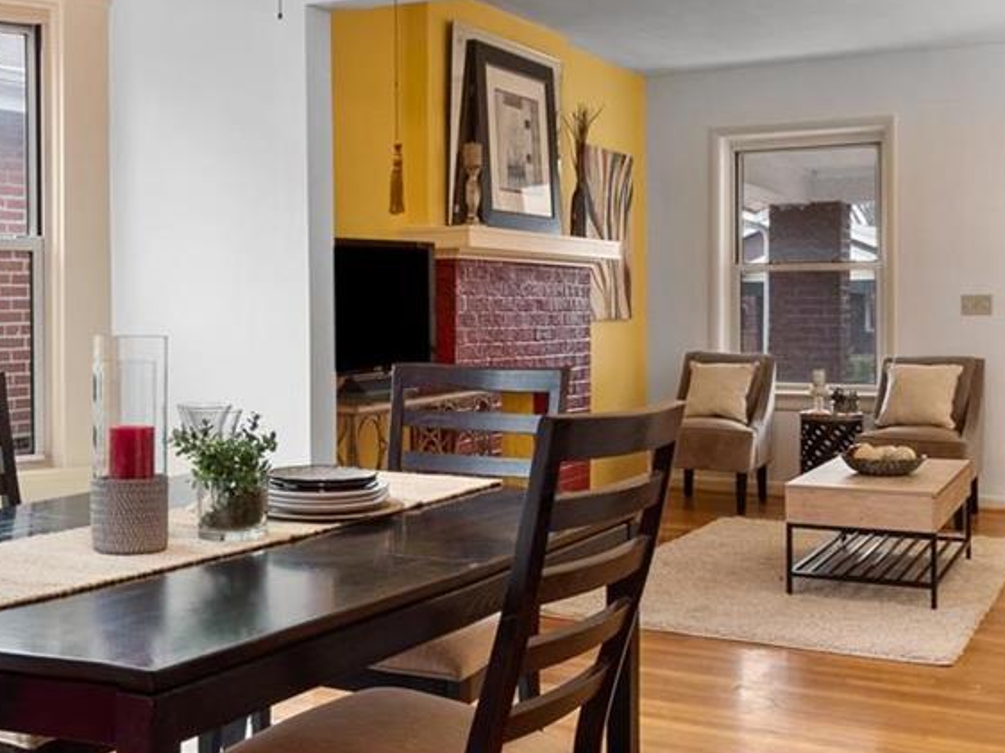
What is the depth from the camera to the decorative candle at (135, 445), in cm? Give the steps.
Edges: (129, 335), (129, 555)
Actual size across the line of sight: about 40.5 cm
Size in the image = 555 - 335 = 220 px
Focal length: about 1270 px
Depth = focal length * actual size / size in the image = 1270 * 40.5 / 220 = 233.8 cm
